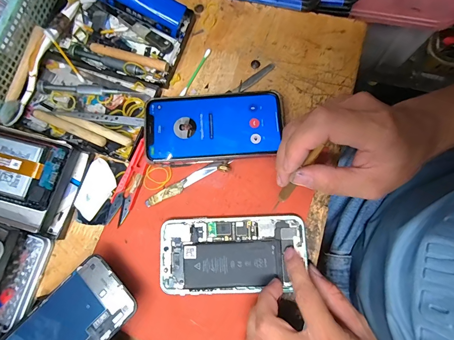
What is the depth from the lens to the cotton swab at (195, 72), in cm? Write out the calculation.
Edge pixels: (210, 49), (181, 96)
Physical span across the line of sight ~ 6.7 cm
Span in the image = sqrt((210 - 181)**2 + (96 - 49)**2) = 55 px
Focal length ~ 290 px
Distance from the camera = focal length * physical span / span in the image = 290 * 6.7 / 55 = 35.3 cm
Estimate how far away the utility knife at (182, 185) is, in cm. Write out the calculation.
Edge pixels: (146, 205), (219, 165)
Physical span across the line of sight ~ 9.2 cm
Span in the image = sqrt((219 - 146)**2 + (205 - 165)**2) = 83 px
Distance from the camera = focal length * physical span / span in the image = 290 * 9.2 / 83 = 32.1 cm
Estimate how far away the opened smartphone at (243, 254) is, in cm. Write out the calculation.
Edge pixels: (160, 257), (307, 252)
Physical span across the line of sight ~ 15.2 cm
Span in the image = sqrt((307 - 160)**2 + (257 - 252)**2) = 147 px
Distance from the camera = focal length * physical span / span in the image = 290 * 15.2 / 147 = 30.0 cm
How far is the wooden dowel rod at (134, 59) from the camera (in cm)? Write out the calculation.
Edge pixels: (89, 46), (169, 68)
Physical span across the line of sight ~ 10.0 cm
Span in the image = sqrt((169 - 89)**2 + (68 - 46)**2) = 83 px
Distance from the camera = focal length * physical span / span in the image = 290 * 10.0 / 83 = 34.9 cm
